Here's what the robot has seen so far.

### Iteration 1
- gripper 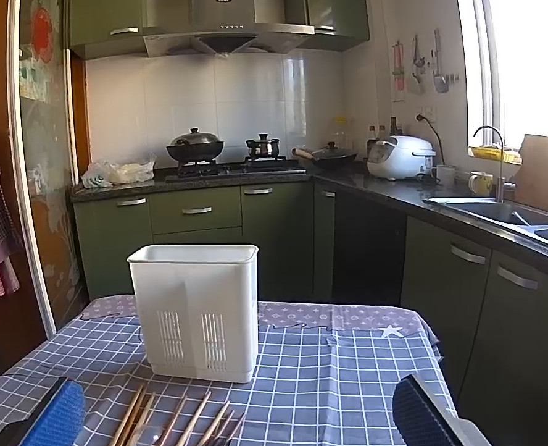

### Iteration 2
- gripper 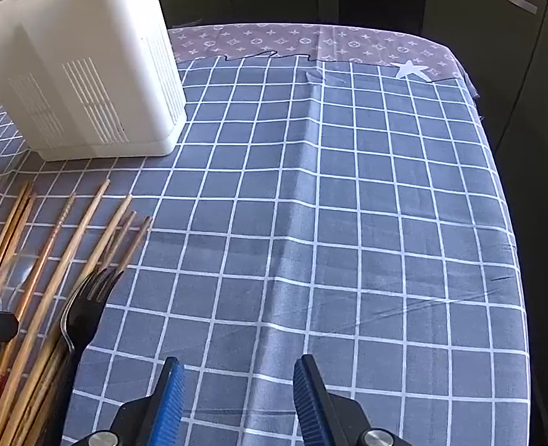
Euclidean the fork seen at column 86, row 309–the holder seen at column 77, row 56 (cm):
15.6
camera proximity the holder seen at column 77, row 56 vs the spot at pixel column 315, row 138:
holder seen at column 77, row 56
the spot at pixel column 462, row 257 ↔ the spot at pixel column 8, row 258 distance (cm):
31.1
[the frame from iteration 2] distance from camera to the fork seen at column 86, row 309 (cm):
19.0
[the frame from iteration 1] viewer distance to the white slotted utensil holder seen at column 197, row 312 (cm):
41.1
